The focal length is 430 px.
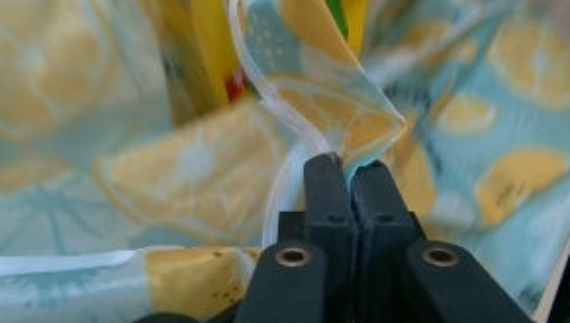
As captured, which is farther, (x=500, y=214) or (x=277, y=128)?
(x=500, y=214)

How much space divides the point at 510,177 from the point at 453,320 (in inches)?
5.20

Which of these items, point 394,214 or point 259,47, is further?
point 259,47

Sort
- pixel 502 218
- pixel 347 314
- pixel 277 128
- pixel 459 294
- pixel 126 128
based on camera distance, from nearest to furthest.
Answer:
pixel 459 294 < pixel 347 314 < pixel 277 128 < pixel 502 218 < pixel 126 128

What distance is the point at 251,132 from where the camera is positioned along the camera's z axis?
0.137 m

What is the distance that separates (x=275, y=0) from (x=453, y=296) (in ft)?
0.250

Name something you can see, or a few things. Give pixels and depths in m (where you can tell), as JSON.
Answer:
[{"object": "white-trimmed hem", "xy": [294, 116], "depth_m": 0.122}, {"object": "yellow packet", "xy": [179, 30]}]

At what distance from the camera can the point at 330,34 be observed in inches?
4.07

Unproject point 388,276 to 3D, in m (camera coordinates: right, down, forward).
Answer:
(0.019, 0.021, 0.078)

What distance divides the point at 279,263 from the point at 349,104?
58 mm

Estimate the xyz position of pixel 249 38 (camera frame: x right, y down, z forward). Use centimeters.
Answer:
(-0.9, -3.2, 11.1)

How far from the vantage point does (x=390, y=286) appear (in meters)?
0.078

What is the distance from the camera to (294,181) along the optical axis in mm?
121

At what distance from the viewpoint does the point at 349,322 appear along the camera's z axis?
8.1 cm

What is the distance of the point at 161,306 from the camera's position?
0.092 metres

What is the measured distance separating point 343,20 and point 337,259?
10.3 centimetres

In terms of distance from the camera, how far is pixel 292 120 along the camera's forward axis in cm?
12.3

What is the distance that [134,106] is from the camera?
19.0 cm
